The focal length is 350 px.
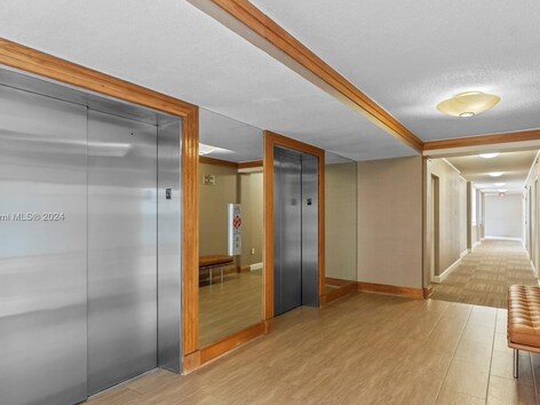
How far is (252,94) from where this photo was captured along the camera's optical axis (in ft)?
10.5

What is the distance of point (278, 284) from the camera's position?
5.12 m

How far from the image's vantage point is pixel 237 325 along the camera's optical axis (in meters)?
4.18

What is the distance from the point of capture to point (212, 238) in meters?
3.95

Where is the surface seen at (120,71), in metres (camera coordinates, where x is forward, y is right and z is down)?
(2.78, -1.14, -1.00)

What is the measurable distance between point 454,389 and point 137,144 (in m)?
3.65

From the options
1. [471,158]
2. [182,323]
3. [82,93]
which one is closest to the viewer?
[82,93]

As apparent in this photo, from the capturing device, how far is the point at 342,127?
4.36m

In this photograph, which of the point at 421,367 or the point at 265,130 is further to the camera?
the point at 265,130

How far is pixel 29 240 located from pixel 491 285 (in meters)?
8.00

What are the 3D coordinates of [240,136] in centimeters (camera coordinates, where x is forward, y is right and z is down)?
(446, -36, -82)

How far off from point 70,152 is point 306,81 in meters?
1.99

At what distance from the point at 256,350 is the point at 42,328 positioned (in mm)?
2117

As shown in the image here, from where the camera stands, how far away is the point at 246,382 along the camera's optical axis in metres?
3.16

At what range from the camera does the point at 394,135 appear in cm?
483

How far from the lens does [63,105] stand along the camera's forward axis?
2880 mm

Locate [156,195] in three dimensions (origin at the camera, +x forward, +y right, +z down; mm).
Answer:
(3522, -1119, -68)

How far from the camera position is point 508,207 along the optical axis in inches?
744

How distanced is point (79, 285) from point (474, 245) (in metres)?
15.2

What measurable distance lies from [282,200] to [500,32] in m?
3.42

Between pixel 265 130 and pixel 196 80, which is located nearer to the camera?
pixel 196 80

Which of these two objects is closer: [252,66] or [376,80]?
[252,66]

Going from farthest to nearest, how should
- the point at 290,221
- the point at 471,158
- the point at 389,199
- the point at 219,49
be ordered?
the point at 471,158 → the point at 389,199 → the point at 290,221 → the point at 219,49
